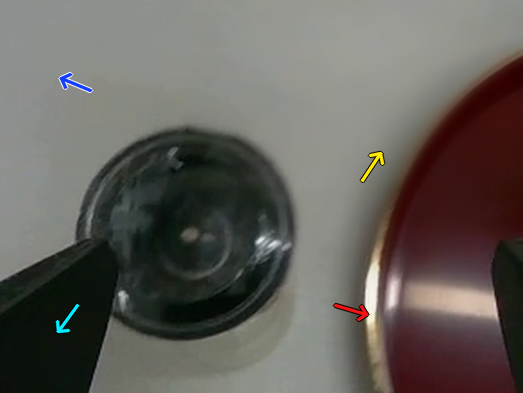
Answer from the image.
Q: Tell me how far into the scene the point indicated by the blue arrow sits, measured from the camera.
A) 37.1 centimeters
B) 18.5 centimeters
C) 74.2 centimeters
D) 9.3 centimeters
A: A
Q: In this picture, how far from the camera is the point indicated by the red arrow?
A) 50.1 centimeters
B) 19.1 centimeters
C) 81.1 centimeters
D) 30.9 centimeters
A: D
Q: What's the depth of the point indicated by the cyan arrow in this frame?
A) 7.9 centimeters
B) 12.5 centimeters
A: B
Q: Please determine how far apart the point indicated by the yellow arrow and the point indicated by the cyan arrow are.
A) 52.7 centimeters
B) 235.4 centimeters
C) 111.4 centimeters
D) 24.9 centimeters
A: D
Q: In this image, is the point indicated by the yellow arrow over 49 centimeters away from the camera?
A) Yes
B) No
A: B
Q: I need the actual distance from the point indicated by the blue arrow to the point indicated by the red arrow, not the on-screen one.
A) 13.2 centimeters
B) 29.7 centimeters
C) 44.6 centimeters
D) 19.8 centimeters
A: D
